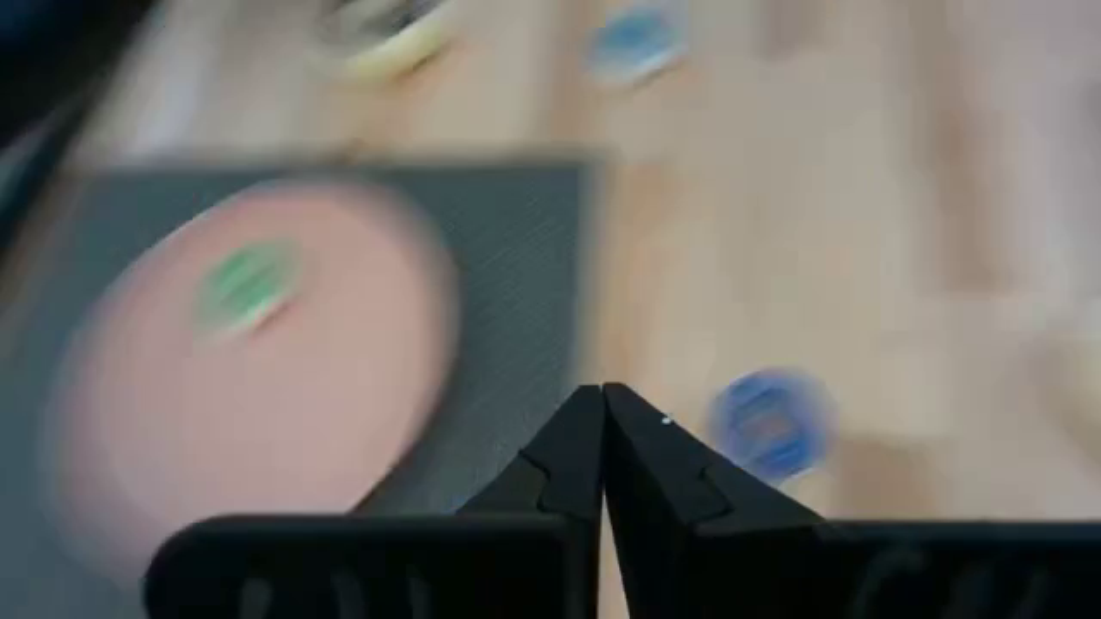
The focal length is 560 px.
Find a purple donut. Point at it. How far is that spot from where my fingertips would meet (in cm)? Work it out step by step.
Where the fingertips would meet: pixel (606, 413), depth ≈ 11.0 cm
Purple donut: pixel (769, 422), depth ≈ 23.9 cm
Forward = object depth - fingertip depth = 23.9 - 11.0 = 12.9 cm
Right of the fingertips ≈ 8.2 cm
Down from the fingertips ≈ 2.7 cm
Distance = √(forward² + right² + down²) = √(12.9² + 8.2² + 2.7²) = 15.5 cm
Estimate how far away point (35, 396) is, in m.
0.310
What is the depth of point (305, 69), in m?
0.386
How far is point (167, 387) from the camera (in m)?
0.293
